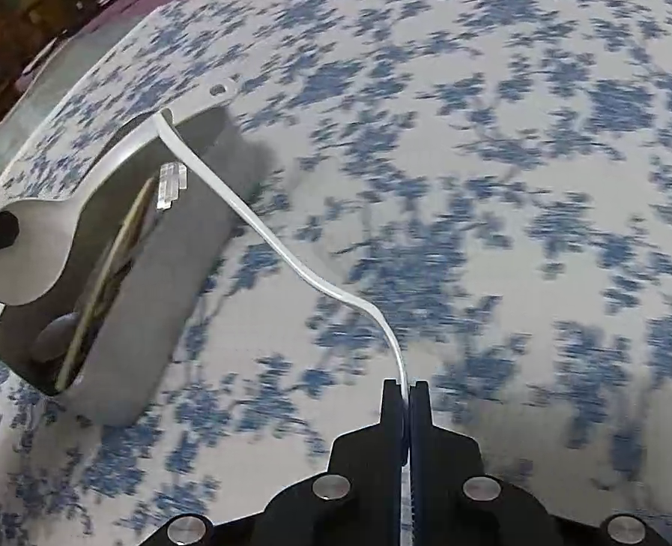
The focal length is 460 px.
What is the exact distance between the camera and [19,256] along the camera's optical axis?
0.681ft

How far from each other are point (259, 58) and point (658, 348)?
0.425 metres

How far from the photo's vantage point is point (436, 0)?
0.404 metres

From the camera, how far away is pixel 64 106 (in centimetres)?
57.1

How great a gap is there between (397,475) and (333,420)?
0.427 feet

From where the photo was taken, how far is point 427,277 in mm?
235

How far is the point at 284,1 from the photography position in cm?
50.8

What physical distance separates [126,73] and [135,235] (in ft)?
1.151

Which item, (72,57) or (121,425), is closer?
(121,425)

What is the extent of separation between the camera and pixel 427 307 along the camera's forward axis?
0.742 ft

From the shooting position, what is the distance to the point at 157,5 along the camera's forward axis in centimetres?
110.5

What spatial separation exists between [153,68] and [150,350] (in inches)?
16.70

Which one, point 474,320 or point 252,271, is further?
point 252,271

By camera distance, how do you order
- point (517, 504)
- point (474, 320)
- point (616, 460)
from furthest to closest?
1. point (474, 320)
2. point (616, 460)
3. point (517, 504)

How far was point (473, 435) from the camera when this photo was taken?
0.609 ft

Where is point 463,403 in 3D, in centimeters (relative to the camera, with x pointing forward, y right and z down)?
(19.4, 5.6, 5.8)

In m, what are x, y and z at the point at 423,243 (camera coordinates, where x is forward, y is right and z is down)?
(0.247, 0.047, -0.016)

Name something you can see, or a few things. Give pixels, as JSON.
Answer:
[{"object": "white fork", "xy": [248, 214]}]
